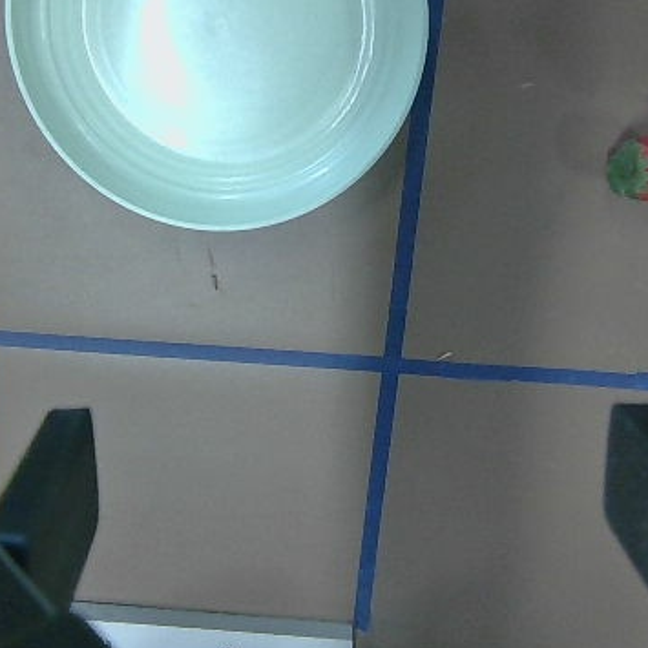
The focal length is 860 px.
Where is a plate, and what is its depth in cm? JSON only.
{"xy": [219, 0], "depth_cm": 41.0}
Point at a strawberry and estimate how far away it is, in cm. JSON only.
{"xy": [641, 165], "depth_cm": 40.8}
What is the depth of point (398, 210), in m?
0.45
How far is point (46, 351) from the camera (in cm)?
48.6
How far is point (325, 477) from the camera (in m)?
0.51
